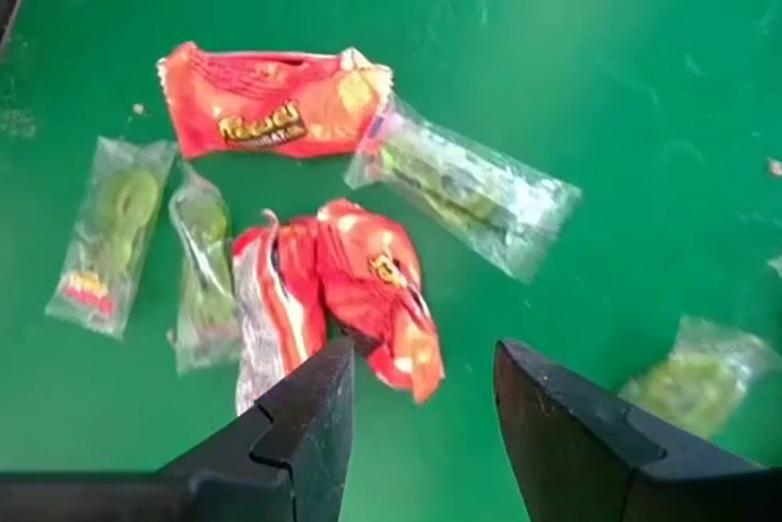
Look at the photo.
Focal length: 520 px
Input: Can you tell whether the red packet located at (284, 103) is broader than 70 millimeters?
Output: No.
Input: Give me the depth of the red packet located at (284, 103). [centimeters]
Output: 17.9
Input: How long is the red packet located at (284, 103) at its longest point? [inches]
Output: 3.1
